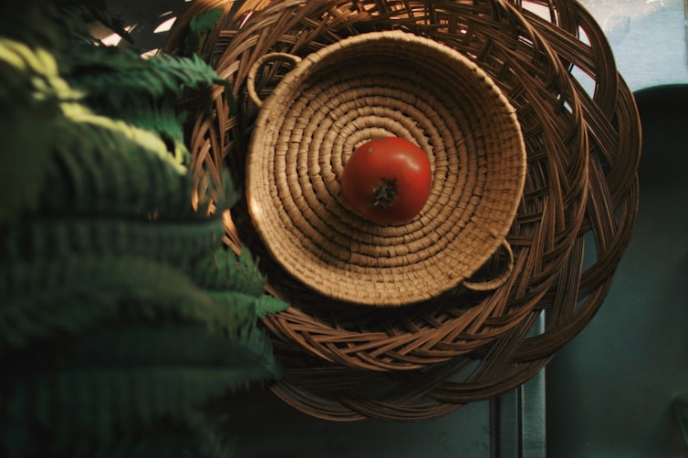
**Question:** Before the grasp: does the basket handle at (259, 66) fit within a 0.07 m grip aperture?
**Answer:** yep

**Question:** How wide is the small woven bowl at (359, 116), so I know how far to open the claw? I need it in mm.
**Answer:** 232 mm

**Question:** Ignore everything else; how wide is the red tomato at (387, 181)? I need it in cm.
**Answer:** 7.2 cm

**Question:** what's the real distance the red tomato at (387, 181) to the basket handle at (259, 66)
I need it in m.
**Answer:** 0.135 m

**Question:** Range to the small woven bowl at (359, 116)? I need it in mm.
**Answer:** 690 mm

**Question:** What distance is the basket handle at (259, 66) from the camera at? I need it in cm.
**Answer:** 61.3 cm

